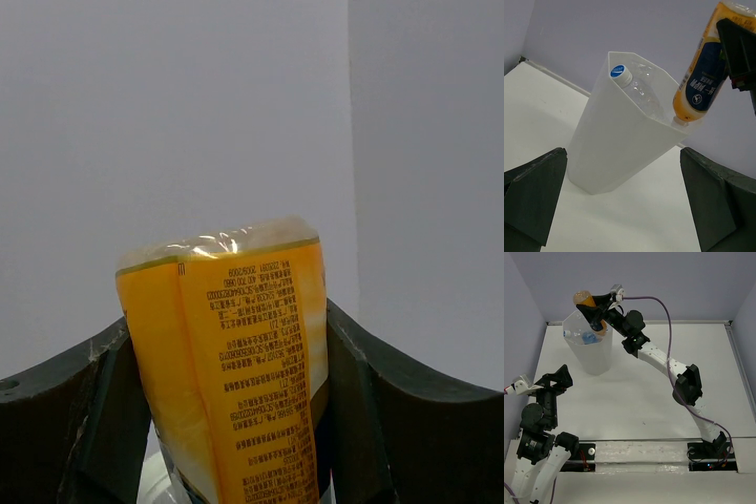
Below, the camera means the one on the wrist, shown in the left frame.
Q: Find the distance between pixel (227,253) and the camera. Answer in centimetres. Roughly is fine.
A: 11 centimetres
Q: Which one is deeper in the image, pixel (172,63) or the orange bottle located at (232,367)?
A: pixel (172,63)
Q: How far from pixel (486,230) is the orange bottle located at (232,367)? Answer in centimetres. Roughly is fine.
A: 40 centimetres
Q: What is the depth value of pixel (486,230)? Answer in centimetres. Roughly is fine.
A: 42 centimetres
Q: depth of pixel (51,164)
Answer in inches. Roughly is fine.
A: 17 inches
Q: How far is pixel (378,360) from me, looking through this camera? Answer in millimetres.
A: 88 millimetres
